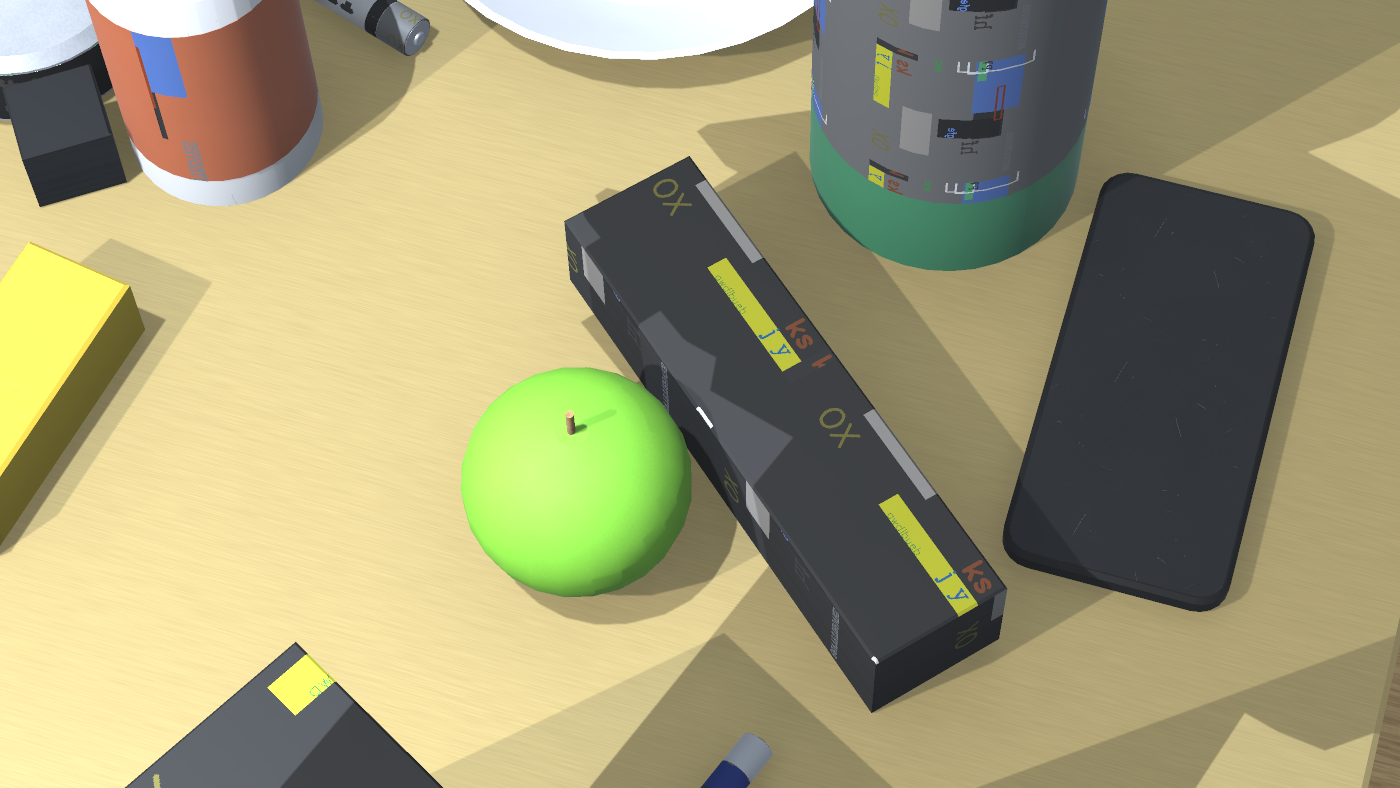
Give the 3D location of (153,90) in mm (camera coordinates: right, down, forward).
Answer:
(-168, -93, 946)

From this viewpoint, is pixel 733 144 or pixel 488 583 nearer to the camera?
pixel 488 583

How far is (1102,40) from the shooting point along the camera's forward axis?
1.027 m

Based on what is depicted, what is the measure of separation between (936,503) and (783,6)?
0.645 feet

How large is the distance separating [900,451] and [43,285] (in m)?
0.271

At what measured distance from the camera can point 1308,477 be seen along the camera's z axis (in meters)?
0.946

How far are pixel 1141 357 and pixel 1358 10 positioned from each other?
0.161 m

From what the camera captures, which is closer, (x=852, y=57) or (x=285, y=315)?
(x=852, y=57)

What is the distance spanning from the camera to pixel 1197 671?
91.5cm

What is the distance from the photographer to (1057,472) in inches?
36.95

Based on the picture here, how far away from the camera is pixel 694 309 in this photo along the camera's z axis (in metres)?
0.936

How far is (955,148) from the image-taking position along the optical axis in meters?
0.922

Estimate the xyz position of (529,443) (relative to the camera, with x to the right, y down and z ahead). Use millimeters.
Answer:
(-49, 14, 886)

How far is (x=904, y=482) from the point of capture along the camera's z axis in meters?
0.906

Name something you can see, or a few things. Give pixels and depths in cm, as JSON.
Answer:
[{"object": "phone", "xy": [1160, 393], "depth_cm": 95.1}, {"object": "battery", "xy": [740, 763], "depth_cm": 89.2}]

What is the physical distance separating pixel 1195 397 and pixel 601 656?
0.659 feet

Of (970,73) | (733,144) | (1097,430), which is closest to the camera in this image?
(970,73)

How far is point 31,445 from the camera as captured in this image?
3.059 ft
